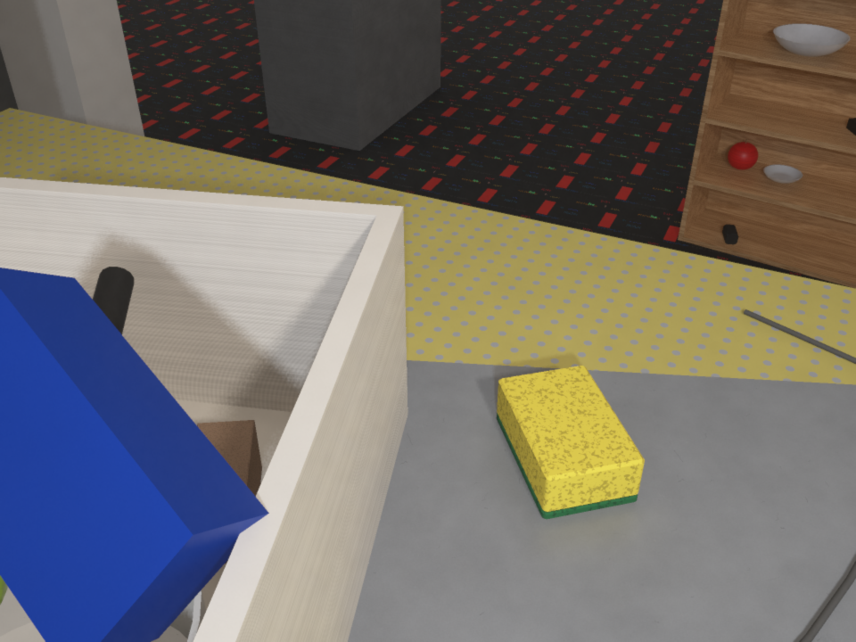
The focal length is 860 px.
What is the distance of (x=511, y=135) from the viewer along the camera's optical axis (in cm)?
256.6

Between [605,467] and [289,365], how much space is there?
8.87 inches

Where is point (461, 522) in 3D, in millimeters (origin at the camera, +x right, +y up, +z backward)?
(21, -127, -543)

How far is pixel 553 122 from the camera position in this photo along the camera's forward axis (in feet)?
8.687

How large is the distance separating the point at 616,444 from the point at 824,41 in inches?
62.43

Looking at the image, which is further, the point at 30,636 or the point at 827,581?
the point at 827,581

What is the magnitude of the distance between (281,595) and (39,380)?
12.1 cm

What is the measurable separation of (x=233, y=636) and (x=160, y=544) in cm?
3.9

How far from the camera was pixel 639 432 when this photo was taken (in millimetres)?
609

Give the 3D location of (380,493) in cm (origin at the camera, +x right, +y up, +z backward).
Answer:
(-3.0, -10.8, -53.7)

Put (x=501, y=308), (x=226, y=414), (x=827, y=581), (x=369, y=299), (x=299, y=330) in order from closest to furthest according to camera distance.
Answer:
(x=369, y=299), (x=827, y=581), (x=299, y=330), (x=226, y=414), (x=501, y=308)

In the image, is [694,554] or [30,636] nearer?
[30,636]

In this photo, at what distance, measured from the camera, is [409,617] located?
1.594ft

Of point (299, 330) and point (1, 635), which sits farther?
point (299, 330)

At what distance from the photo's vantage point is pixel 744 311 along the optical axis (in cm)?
72.5

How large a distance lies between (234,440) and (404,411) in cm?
12.7

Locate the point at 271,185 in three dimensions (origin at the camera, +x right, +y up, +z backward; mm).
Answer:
(-169, 146, -928)

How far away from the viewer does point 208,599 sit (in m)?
0.493

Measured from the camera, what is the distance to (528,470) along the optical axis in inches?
22.01

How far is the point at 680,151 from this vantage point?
247.4 cm

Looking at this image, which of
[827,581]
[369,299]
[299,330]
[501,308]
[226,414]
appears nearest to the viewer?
[369,299]

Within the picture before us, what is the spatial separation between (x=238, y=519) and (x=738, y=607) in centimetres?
32.0

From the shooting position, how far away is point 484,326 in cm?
71.5
